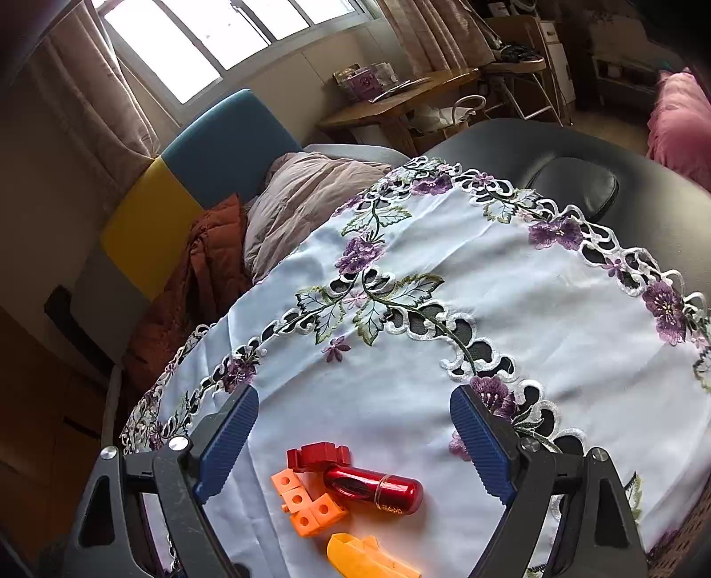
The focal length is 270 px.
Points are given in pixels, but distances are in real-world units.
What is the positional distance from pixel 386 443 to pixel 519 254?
201 mm

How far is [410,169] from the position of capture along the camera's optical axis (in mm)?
392

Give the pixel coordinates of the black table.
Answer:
[578,147]

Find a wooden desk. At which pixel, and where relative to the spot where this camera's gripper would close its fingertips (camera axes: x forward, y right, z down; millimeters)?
(400, 98), offset (526, 145, -701)

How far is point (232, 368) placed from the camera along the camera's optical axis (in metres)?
0.323

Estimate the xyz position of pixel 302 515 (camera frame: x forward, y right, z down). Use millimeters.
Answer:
(157, -37, 150)

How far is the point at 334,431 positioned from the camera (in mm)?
213

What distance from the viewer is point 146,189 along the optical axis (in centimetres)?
64.2

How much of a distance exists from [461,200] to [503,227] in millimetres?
77

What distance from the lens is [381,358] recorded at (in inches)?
9.21

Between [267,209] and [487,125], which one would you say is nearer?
[487,125]

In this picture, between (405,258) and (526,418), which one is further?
(405,258)

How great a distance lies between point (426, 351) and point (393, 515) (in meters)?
0.131

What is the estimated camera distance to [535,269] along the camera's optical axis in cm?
19.9

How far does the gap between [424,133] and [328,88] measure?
1.829ft

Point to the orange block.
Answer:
(307, 503)

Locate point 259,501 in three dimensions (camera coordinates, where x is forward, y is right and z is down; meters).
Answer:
(0.199, -0.089, 0.178)

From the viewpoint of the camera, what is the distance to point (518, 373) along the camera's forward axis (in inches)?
6.46

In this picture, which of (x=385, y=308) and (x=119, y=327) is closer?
(x=385, y=308)

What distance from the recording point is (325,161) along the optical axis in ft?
1.758
